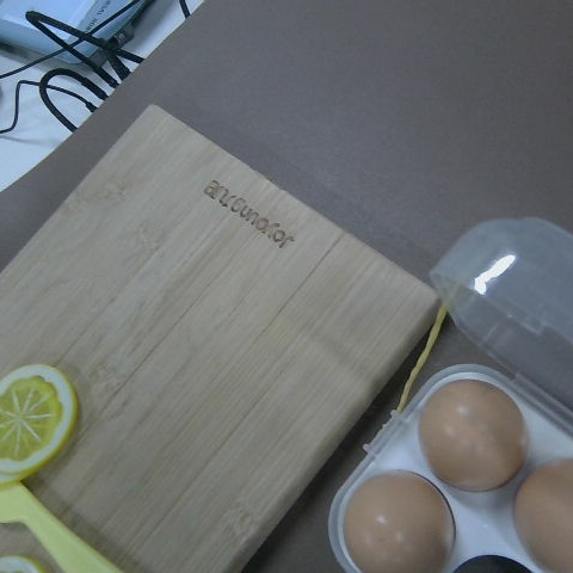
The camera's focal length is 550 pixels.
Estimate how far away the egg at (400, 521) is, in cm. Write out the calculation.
True size: about 4.2 cm
Edge pixels: (344, 521), (453, 521)
Size in pixels = 453 - 344 = 109 px
Distance from the camera = focal length * true size / size in pixels = 550 * 4.2 / 109 = 21.2 cm
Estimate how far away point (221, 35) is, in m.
0.404
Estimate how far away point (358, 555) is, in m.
0.211
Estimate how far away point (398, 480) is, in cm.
22.2
